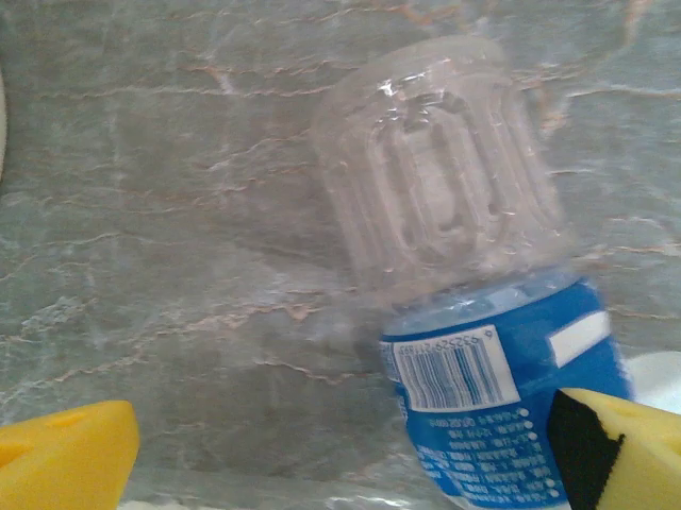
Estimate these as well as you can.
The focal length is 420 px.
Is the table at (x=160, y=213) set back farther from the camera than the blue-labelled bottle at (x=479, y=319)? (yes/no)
Yes.

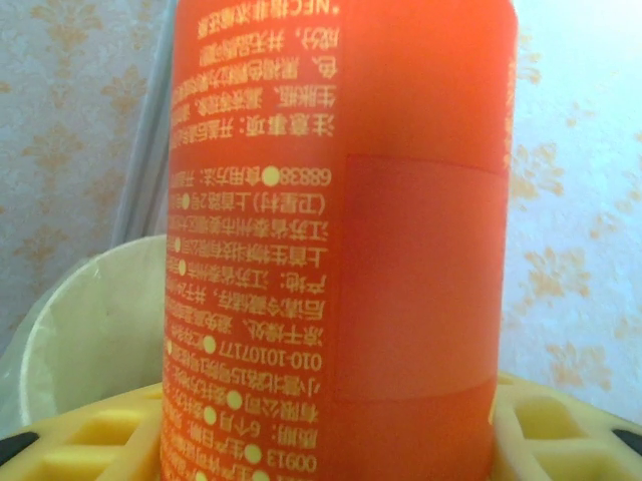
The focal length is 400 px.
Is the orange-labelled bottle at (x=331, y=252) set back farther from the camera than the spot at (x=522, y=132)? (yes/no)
No.

